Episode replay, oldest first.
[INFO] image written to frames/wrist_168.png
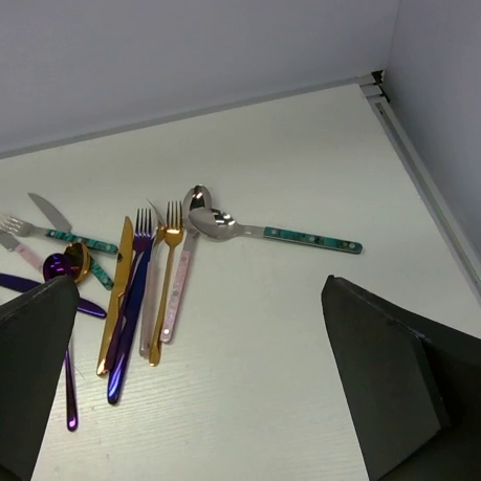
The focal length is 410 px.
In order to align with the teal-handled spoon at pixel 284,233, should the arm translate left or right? right
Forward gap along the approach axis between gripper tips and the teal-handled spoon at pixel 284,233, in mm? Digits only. 243
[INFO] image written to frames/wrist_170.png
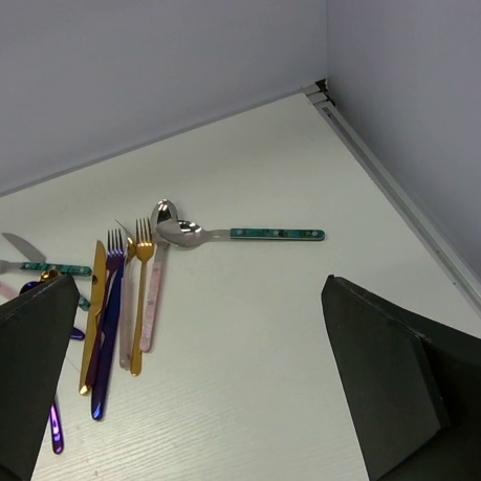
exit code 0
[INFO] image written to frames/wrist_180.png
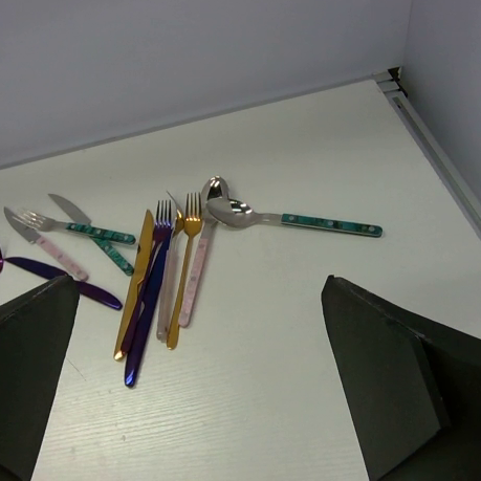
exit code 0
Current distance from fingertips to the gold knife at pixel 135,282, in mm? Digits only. 363
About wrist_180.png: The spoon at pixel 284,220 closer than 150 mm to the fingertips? No
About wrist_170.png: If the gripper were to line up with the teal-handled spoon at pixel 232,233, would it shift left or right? right
